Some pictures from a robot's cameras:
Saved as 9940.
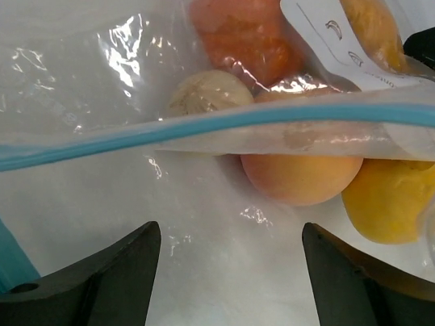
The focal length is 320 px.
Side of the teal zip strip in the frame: left.
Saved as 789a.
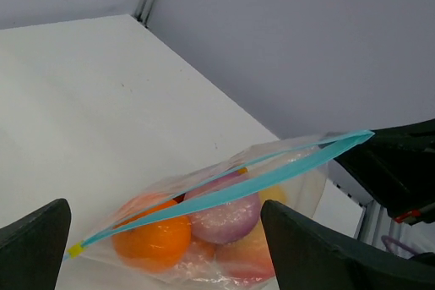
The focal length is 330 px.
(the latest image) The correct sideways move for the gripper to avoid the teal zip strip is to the left.
